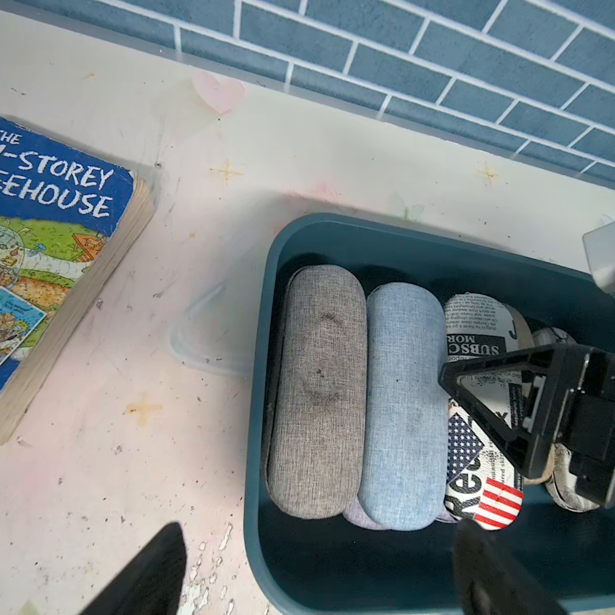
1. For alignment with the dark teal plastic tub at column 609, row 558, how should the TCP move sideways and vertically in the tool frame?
Move the gripper 9.5 inches right and 7.9 inches down.
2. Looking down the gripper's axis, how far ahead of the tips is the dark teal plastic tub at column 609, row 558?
I'd say 4.4 inches.
